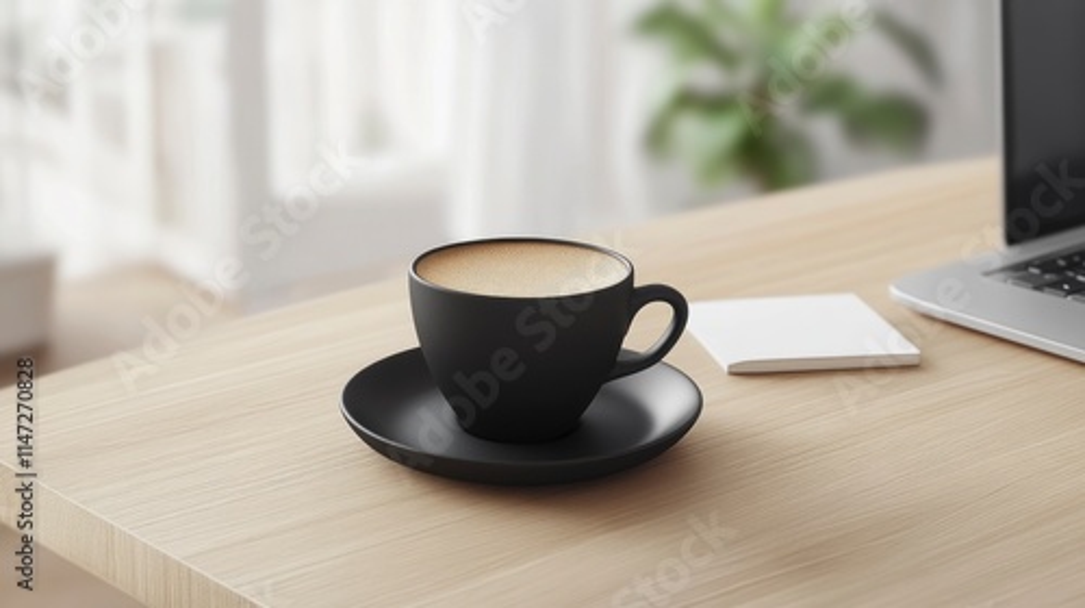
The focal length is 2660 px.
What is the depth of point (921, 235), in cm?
141.8
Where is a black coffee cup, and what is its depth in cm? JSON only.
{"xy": [530, 331], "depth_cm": 107.0}
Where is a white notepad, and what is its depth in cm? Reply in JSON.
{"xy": [799, 335], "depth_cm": 123.4}
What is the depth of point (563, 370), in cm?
108.5
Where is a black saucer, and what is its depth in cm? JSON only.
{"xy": [576, 457], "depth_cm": 108.5}
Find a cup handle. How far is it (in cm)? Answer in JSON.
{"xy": [665, 339], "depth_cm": 111.7}
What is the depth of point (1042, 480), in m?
1.084
